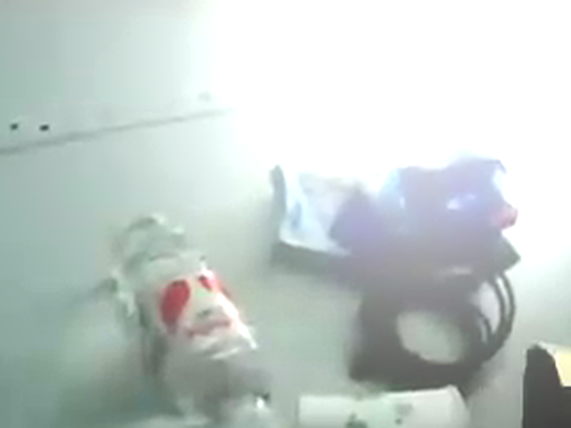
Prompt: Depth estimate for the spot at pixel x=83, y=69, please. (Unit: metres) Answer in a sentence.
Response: It's about 0.562m away.

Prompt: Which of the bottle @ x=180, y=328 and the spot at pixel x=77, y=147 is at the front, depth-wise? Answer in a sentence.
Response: The nearer one is the bottle @ x=180, y=328.

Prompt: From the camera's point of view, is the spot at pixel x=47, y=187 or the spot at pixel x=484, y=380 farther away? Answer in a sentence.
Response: The spot at pixel x=47, y=187 is further.

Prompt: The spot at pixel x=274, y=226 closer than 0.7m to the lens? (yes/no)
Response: Yes.

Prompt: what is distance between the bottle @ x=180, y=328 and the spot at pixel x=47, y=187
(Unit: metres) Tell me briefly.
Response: Looks like 0.229m.

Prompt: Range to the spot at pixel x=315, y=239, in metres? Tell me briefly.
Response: Looks like 0.376m.

